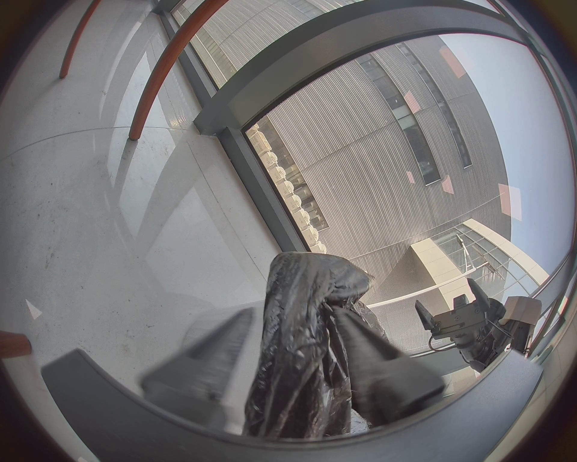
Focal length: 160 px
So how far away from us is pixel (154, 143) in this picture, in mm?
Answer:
262 mm
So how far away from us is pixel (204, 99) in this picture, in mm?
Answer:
421 mm
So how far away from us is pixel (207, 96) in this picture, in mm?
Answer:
413 mm
